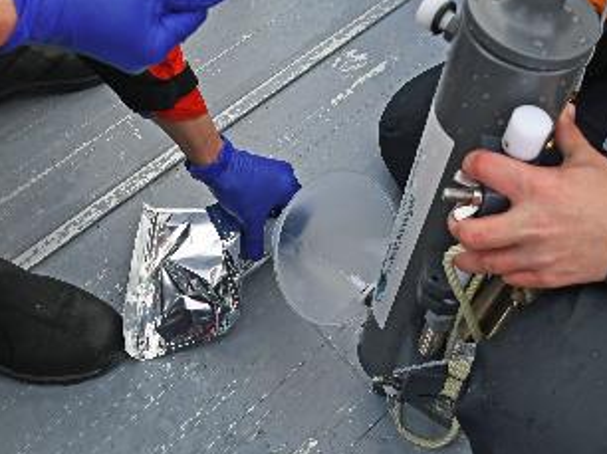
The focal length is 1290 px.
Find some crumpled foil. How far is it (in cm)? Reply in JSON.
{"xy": [181, 280], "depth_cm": 134.9}
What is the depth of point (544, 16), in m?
0.939
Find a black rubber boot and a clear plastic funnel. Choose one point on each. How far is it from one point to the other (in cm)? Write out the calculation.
Black rubber boot: at (18, 78), depth ~ 146.3 cm
Clear plastic funnel: at (332, 246), depth ~ 132.1 cm
Offset across the image ~ 40.3 cm
Depth offset = 146.3 - 132.1 = 14.2 cm
Total distance = sqrt(offset across the image**2 + depth offset**2) = sqrt(40.3**2 + 14.2**2) = 42.7 cm
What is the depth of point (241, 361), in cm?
131.6
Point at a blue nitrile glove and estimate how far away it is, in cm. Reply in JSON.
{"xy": [108, 8], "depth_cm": 108.3}
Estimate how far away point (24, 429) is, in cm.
126.8
